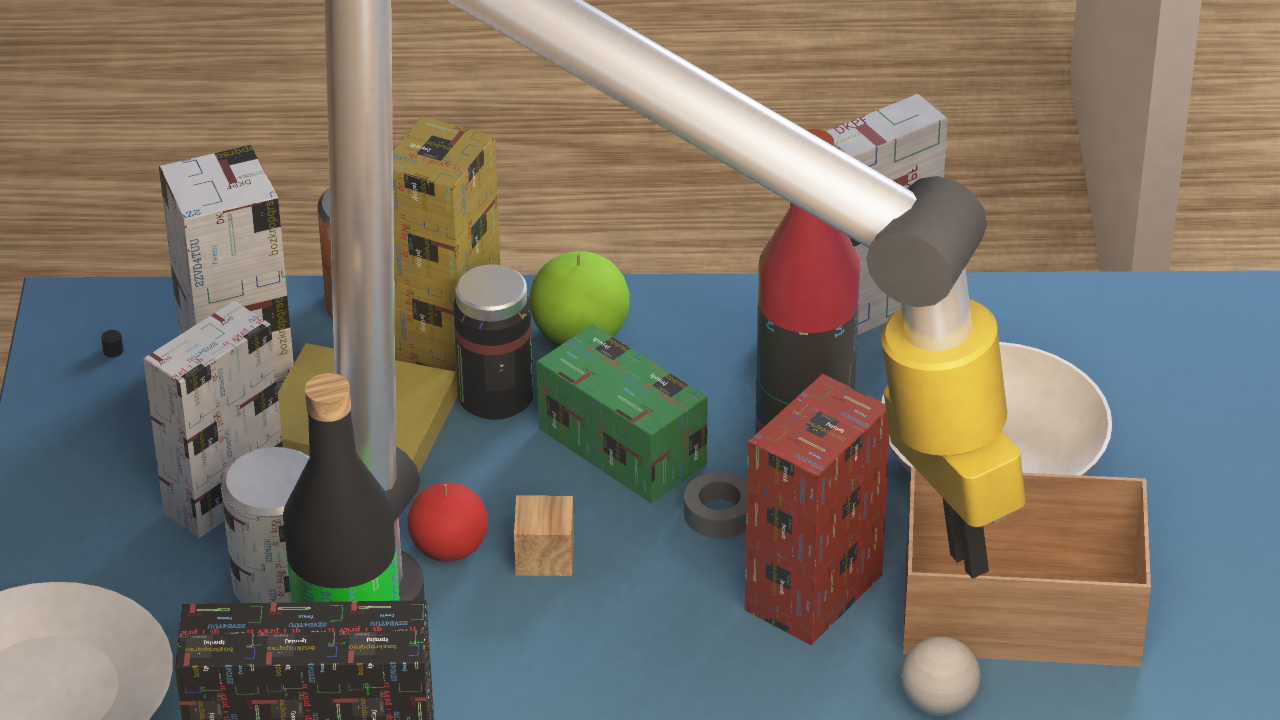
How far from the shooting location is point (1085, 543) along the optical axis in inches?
104.42

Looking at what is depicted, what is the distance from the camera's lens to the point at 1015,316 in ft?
9.44

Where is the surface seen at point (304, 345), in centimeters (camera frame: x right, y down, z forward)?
(-26.8, -1.2, 281.3)

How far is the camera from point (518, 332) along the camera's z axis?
2.73 m

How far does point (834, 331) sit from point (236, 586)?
0.48 m

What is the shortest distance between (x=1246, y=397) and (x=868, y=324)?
308 millimetres

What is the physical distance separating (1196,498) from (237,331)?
74.4 cm

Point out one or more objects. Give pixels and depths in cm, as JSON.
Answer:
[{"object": "bin", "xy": [1038, 574], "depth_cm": 264.4}]

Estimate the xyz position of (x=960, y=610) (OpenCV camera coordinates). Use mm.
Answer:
(232, 182, 2552)

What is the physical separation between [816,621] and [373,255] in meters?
0.46

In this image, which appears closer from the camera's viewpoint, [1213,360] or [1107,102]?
[1213,360]

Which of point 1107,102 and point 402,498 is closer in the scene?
point 402,498

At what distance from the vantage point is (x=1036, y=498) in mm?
2626

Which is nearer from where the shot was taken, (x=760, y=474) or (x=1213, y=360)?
(x=760, y=474)

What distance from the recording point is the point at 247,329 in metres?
2.62

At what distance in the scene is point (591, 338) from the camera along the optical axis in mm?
2748

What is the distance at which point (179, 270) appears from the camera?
275.0 centimetres

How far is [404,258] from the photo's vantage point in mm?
2757
